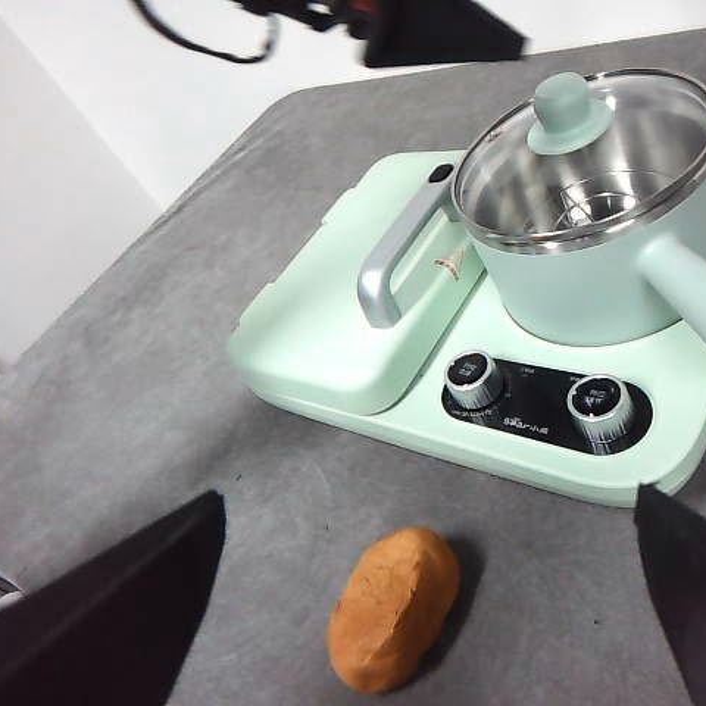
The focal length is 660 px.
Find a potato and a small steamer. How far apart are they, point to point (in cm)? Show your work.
Potato: pixel (394, 609), depth ≈ 36.0 cm
Small steamer: pixel (609, 250), depth ≈ 35.2 cm
Gap across the image ≈ 22.4 cm
Depth gap = 36.0 − 35.2 = 0.8 cm
Straight-line distance = √(gap across the image² + depth gap²) = √(22.4² + 0.8²) = 22.4 cm
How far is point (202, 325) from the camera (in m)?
0.722
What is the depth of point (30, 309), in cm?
149.1
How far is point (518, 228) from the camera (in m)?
0.425
